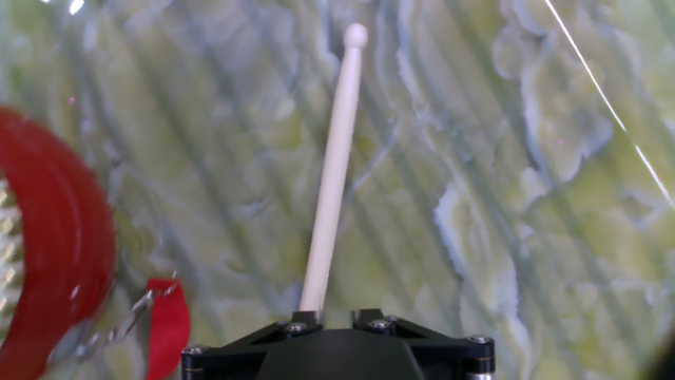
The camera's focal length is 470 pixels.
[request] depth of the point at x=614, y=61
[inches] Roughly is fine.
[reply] 12 inches
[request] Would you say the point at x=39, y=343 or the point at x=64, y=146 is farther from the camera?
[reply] the point at x=64, y=146
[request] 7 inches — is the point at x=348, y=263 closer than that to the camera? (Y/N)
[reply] N
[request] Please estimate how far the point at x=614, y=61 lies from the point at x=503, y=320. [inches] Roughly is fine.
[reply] 7 inches
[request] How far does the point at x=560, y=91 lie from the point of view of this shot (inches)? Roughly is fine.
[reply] 12 inches
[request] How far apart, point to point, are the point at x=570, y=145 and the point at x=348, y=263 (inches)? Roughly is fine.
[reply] 7 inches
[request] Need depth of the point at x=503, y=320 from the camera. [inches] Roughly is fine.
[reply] 12 inches
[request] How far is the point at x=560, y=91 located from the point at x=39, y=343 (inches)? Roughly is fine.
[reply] 13 inches
